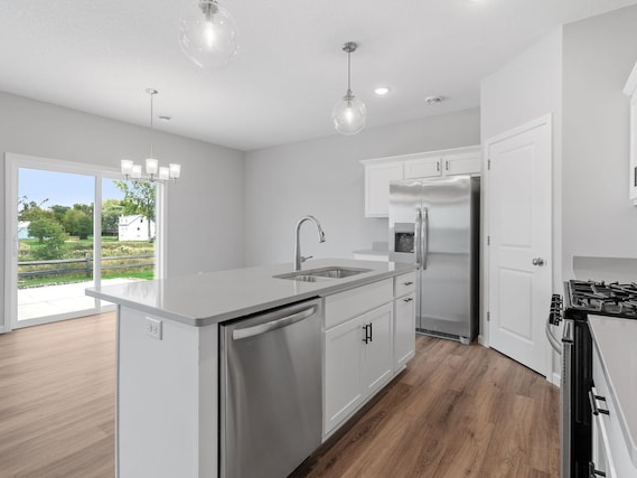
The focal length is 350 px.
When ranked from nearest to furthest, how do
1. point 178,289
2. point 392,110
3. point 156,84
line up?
1. point 178,289
2. point 156,84
3. point 392,110

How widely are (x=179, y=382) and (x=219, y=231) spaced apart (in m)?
5.45

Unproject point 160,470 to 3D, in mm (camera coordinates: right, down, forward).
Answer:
(-606, 892, 1360)

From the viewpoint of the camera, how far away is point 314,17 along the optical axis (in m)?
2.61

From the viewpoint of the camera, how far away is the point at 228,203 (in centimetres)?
671

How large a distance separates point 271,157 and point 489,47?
4.33 meters

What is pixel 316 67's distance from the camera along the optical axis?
340 centimetres

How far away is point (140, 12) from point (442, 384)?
357 centimetres

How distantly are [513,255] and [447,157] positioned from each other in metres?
1.50

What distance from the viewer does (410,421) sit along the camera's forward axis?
85.3 inches

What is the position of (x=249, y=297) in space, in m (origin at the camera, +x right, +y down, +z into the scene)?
(-0.31, 0.26, 1.57)

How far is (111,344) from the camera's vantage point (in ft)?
11.9

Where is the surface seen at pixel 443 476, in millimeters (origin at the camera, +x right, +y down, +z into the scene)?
(614, 1161, 1700)

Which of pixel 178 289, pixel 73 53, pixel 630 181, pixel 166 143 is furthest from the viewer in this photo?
pixel 166 143

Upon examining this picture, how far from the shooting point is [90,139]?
188 inches

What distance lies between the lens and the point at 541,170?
2835mm

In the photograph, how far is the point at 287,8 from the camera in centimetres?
251

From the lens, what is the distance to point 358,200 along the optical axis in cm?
550

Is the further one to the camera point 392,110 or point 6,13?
point 392,110

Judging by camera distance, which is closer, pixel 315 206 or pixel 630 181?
pixel 630 181

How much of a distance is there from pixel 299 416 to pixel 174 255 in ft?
15.6

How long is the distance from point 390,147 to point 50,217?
15.3 ft

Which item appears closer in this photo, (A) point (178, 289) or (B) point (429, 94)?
(A) point (178, 289)
